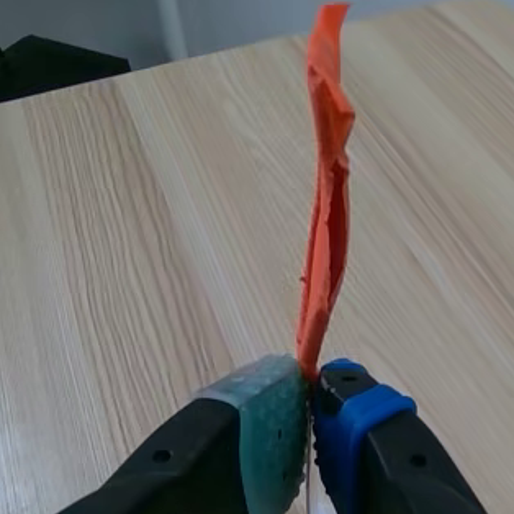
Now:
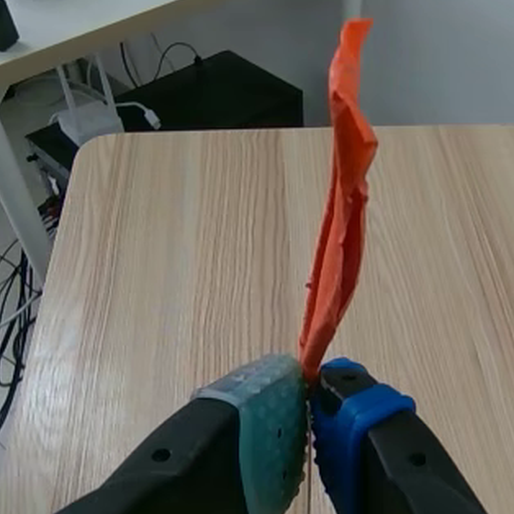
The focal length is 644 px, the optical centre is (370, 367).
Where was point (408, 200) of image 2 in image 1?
[284, 116]
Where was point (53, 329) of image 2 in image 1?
out of view
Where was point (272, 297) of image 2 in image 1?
[161, 256]
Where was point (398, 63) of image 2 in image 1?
[223, 4]
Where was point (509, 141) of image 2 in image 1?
[373, 33]
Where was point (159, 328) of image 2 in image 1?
[34, 326]
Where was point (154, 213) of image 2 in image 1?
out of view
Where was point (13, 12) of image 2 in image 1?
out of view
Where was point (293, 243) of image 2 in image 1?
[167, 192]
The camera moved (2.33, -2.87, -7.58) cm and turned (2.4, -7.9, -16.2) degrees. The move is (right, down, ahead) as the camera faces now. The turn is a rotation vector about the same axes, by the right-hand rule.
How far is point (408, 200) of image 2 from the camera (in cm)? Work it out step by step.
Same point in image 1: (284, 116)
Lens distortion: small
Without the rotation = (284, 116) rotated by (-2.4, 7.9, 16.2) degrees = (441, 145)
Shift in y = 145 − 200 = -55 px
Pixels from centre = 145 − 367 = -222 px
Depth = (focal length × move down − pixels from centre × move ahead) / shift = (644 × (-2.87) − (-222) × (-7.58)) / (-55) = (-1848.28 − 1682.76) / (-55) = -3531.04 / (-55) = 64.2 cm
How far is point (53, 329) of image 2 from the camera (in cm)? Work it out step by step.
Same point in image 1: out of view, so can't triangulate
Depth by eye ≈ 50.5 cm
